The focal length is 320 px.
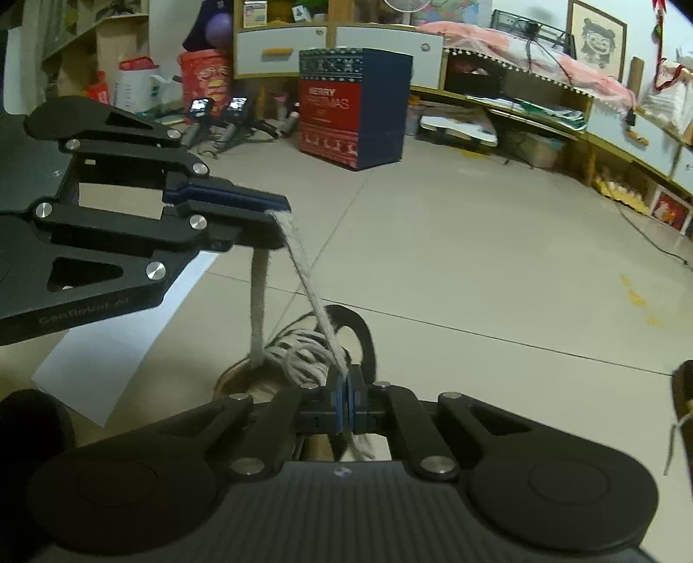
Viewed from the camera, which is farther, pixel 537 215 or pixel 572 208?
pixel 572 208

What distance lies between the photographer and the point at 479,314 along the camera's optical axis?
382 mm

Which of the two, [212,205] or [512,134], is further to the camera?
[512,134]

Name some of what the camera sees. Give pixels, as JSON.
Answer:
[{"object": "shoe", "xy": [302, 346]}, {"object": "lace", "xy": [310, 285]}]

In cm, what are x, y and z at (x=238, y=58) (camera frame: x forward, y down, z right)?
(95.3, -90.7, -39.9)

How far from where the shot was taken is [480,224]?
0.57 meters

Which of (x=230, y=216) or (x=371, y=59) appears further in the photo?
(x=371, y=59)

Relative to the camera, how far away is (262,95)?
1.06 meters

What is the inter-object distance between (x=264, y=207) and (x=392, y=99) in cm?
68.8

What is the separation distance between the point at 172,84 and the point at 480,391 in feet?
6.00

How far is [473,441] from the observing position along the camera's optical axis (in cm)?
6.3

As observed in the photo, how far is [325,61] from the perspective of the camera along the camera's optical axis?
1.937 ft

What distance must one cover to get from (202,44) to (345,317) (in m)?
1.38

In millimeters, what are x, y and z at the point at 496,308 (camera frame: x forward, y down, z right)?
(393, 19, 206)

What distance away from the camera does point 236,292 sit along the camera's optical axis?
15.28 inches

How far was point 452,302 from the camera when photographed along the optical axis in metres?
0.40

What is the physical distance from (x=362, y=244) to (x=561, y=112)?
949 millimetres

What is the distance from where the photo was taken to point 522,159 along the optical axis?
0.99 meters
